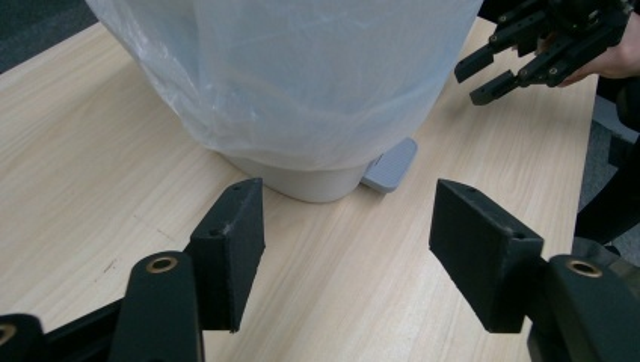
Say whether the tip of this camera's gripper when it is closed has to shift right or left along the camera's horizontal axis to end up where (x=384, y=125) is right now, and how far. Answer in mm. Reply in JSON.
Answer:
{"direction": "right", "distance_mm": 31}

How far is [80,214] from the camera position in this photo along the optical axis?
11.02 inches

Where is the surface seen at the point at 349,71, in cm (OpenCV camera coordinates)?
(1.4, -5.1, 15.3)

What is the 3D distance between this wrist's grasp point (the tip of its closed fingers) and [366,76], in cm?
7.6

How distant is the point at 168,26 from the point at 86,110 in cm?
23.3

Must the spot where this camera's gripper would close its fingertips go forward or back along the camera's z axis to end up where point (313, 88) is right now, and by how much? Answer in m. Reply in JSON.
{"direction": "forward", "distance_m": 0.044}

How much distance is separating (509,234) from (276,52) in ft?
0.386

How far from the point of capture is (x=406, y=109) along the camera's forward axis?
0.676ft

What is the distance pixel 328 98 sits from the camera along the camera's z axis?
0.540 ft

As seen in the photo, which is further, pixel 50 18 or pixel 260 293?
pixel 50 18

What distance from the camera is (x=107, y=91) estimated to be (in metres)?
0.355

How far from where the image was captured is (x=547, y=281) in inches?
2.58

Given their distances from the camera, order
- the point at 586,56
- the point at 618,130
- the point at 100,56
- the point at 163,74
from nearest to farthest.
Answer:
the point at 163,74 → the point at 586,56 → the point at 100,56 → the point at 618,130

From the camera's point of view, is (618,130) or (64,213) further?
(618,130)

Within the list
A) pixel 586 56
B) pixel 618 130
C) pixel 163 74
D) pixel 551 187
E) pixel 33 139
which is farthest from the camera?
pixel 618 130

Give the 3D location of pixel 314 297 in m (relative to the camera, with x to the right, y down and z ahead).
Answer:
(-0.004, 0.095, 0.268)

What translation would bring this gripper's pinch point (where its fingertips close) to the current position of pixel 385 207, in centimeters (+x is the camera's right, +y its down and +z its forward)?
(5.4, 1.8, 20.7)

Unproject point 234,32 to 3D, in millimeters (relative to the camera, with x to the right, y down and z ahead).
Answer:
(-37, -65, 143)

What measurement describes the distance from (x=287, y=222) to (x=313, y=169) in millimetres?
89

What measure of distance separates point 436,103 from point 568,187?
0.172m

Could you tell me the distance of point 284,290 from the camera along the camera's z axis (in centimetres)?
26.8

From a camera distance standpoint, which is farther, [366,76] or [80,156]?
[80,156]

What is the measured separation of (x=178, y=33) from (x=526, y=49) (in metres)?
0.339

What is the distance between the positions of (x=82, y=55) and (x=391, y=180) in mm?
382

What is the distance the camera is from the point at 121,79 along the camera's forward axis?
0.366 metres

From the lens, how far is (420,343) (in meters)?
0.259

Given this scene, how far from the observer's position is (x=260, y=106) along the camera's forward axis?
168 millimetres
